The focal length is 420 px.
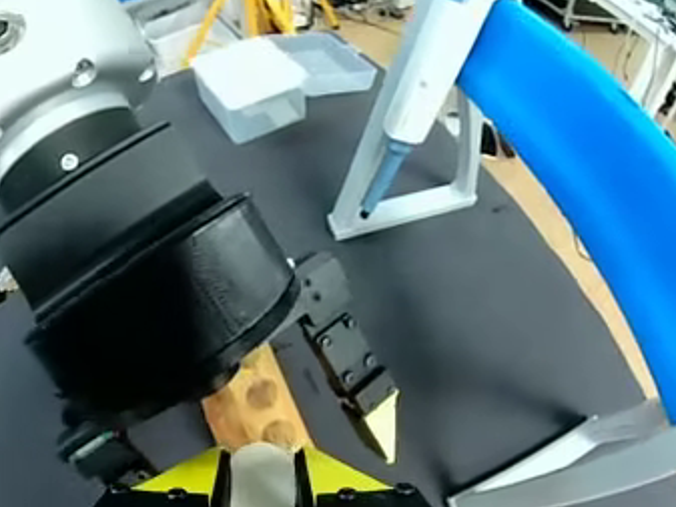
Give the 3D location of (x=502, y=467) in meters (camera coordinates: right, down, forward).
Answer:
(0.147, 0.174, 0.307)

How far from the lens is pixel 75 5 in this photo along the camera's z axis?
97 millimetres

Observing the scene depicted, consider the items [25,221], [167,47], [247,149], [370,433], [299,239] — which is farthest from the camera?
[167,47]

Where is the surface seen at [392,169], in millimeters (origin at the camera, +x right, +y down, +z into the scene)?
(39, -60, 297)

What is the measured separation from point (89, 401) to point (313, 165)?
1.394 feet

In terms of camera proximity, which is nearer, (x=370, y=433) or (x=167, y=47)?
(x=370, y=433)

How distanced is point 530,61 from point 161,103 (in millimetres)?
504

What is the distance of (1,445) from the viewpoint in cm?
27.8

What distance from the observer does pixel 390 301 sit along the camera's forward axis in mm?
386

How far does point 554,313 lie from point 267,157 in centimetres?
35.6

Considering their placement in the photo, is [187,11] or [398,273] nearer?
[398,273]

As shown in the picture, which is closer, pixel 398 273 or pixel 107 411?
pixel 107 411

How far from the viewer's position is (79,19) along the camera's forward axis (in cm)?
9.8

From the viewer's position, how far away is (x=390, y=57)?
199.6 cm

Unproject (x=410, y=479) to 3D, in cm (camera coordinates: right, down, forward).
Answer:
(6.4, 17.7, 30.0)

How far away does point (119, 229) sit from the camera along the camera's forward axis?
0.110 m

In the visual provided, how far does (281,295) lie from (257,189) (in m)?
0.380

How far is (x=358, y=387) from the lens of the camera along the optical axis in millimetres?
175

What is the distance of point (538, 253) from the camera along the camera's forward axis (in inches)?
16.66

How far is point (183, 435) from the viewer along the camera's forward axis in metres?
0.309

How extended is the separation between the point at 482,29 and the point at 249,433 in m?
0.279

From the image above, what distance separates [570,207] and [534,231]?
275mm

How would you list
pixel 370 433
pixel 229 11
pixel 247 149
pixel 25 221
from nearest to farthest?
pixel 25 221
pixel 370 433
pixel 247 149
pixel 229 11
